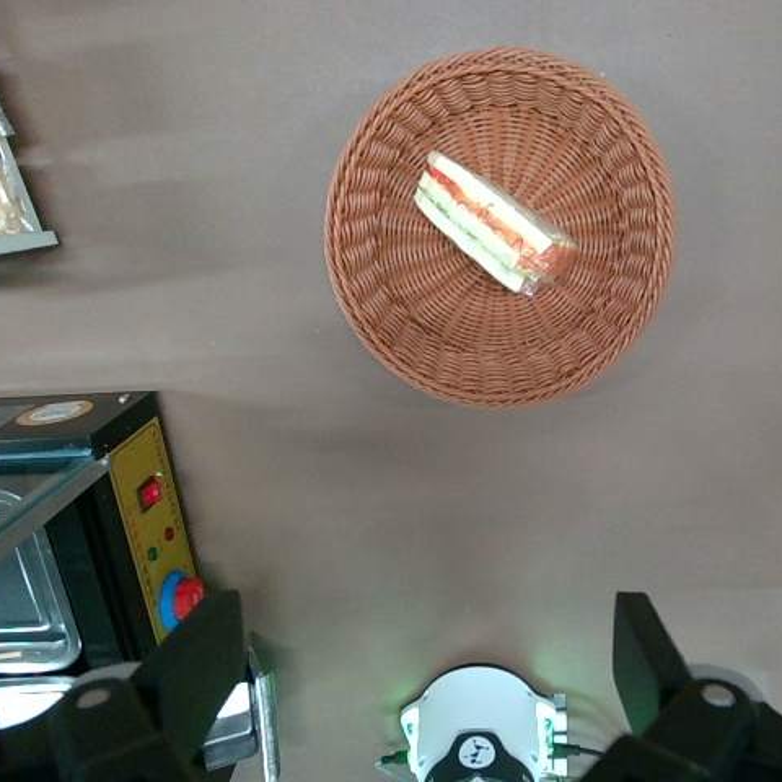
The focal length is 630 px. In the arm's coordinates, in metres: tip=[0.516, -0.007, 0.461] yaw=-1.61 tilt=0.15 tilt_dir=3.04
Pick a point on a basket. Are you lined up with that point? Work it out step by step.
Basket: at (395, 311)
Spot straight below the gripper: (467, 305)
Error right in the picture ≈ -0.067 m
Error up in the picture ≈ -0.004 m
Picture right, in the arm's axes = (cos(yaw), sin(yaw)) = (cos(-1.61), sin(-1.61)) = (-0.039, -0.999)
Picture up, in the arm's axes = (-sin(yaw), cos(yaw)) = (0.999, -0.039)
Move = error right × picture right + error up × picture up = -0.067 × (-0.039, -0.999) + (-0.004) × (0.999, -0.039) = (-0.001, 0.067) m
Goal = tip + move = (0.516, -0.007) + (-0.001, 0.067) = (0.515, 0.060) m
Length of the move = √((-0.001)² + 0.067²) = 0.067 m
Lined up (within 0.02 m)? 0.067 ≥ 0.02, so no
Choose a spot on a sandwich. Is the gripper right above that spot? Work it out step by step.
Sandwich: at (494, 224)
Spot straight below the gripper: (467, 305)
Error right in the picture ≈ 0.024 m
Error up in the picture ≈ 0.078 m
Picture right, in the arm's axes = (cos(yaw), sin(yaw)) = (cos(-1.61), sin(-1.61)) = (-0.039, -0.999)
Picture up, in the arm's axes = (-sin(yaw), cos(yaw)) = (0.999, -0.039)
Move = error right × picture right + error up × picture up = 0.024 × (-0.039, -0.999) + 0.078 × (0.999, -0.039) = (0.077, -0.027) m
Goal = tip + move = (0.516, -0.007) + (0.077, -0.027) = (0.593, -0.034) m
Length of the move = √(0.077² + (-0.027)²) = 0.082 m
Lined up (within 0.02 m)? 0.082 ≥ 0.02, so no
